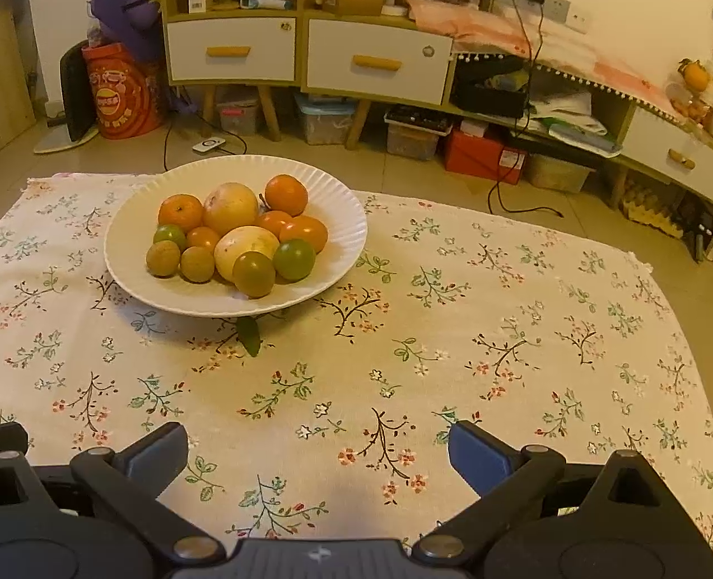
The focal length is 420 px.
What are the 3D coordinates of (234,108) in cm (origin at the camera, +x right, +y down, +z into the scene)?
(-34.4, -54.1, 111.2)

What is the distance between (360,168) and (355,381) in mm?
920

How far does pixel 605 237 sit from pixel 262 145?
3.345 feet

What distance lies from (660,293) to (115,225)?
557 millimetres

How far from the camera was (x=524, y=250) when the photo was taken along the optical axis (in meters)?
0.390

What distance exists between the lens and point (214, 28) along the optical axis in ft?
2.925

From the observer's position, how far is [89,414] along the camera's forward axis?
0.223 meters

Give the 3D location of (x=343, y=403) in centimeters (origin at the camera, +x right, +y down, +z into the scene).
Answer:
(-0.7, 7.0, 24.9)

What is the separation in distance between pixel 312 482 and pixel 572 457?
174mm

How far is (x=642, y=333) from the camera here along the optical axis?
1.097ft

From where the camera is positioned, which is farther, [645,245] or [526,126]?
[645,245]

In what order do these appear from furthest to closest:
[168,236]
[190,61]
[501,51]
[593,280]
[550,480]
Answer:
[190,61], [501,51], [593,280], [168,236], [550,480]

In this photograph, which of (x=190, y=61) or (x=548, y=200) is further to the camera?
(x=548, y=200)

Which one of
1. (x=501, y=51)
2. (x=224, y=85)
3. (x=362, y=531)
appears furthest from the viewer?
(x=224, y=85)

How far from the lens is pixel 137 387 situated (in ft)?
0.802

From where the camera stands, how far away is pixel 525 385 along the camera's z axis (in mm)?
275

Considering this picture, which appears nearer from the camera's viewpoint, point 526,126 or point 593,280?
point 593,280

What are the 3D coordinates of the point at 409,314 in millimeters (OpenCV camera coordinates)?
(40, 19, 311)

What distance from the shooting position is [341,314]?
303 millimetres

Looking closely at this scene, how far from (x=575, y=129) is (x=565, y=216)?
0.254 metres

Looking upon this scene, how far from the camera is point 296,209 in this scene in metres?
0.343

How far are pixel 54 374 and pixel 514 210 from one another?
1.063m

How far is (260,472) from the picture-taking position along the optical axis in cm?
21.5
